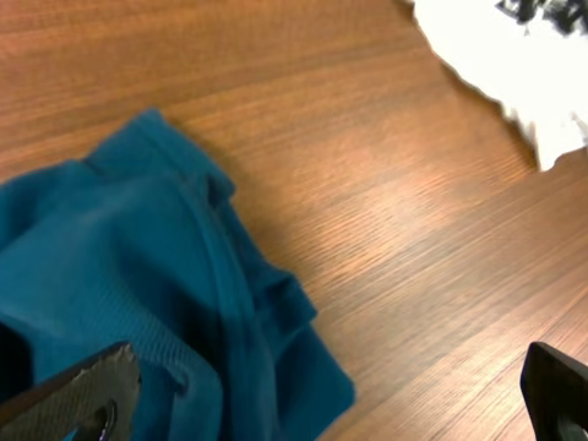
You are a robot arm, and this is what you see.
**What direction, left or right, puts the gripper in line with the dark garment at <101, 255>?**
left

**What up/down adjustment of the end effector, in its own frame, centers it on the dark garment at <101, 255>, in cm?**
down: 2.4 cm

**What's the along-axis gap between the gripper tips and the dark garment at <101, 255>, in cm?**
around 8.9 cm

